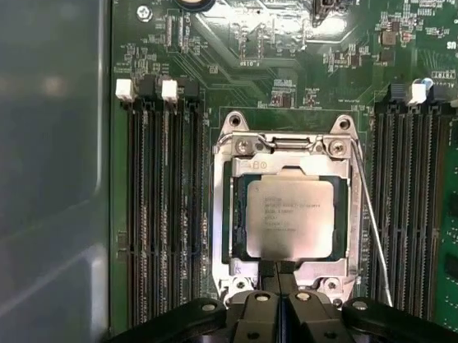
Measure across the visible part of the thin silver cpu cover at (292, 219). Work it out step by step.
Actual size ≈ 4.2 cm
Edges: (247, 219), (333, 219)
Size in pixels = 333 − 247 = 86 px
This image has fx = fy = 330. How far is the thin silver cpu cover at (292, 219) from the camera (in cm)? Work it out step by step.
Distance from the camera = focal length × actual size ÷ size in pixels = 330 × 4.2 ÷ 86 = 16.1 cm
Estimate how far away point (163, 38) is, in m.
0.162
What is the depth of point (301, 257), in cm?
16.1
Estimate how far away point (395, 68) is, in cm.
16.7
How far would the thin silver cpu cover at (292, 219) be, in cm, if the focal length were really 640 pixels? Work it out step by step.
Distance from the camera = focal length × actual size ÷ size in pixels = 640 × 4.2 ÷ 86 = 31.3 cm
